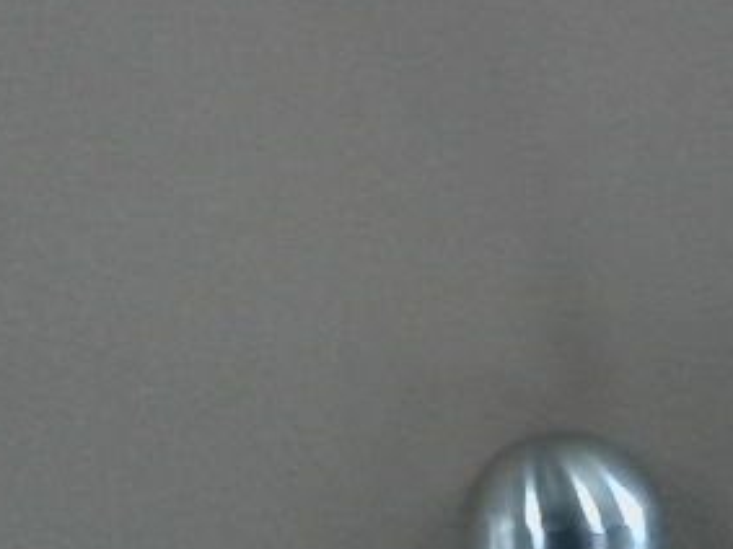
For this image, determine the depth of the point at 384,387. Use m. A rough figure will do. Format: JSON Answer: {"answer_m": 0.16}
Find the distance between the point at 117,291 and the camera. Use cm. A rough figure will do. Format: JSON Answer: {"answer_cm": 16}
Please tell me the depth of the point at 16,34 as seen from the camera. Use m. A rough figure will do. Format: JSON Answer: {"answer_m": 0.16}
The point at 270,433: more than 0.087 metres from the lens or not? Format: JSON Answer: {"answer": true}
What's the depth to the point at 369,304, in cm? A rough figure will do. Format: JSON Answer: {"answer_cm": 16}
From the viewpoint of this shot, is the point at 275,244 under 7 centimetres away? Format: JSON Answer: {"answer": false}
